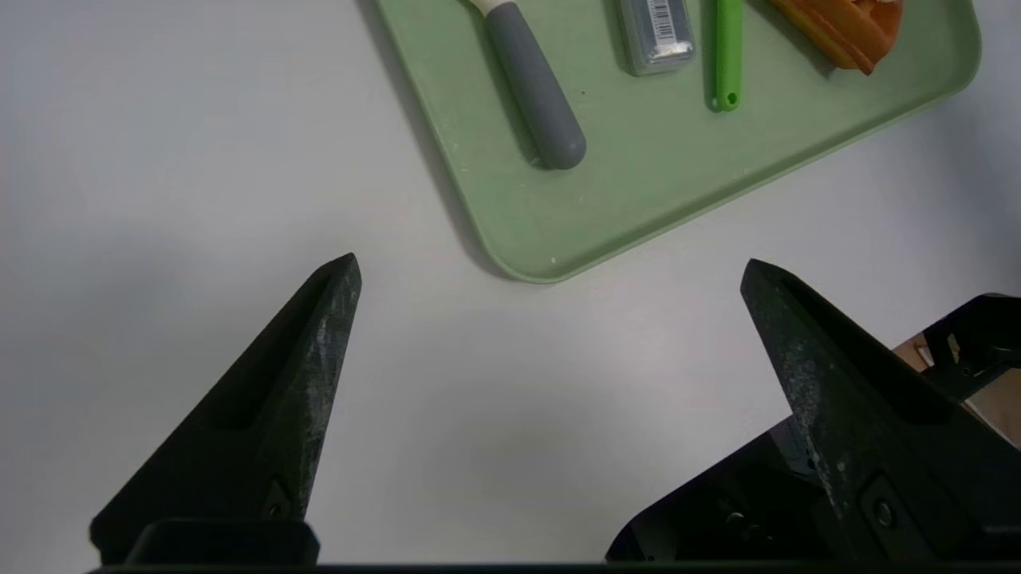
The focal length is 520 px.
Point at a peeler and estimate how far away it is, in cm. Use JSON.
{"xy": [535, 84], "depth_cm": 25.4}
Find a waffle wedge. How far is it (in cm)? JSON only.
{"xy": [850, 32], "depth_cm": 29.6}
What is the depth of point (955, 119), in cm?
35.9
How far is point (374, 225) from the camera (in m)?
0.252
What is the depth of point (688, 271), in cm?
30.0
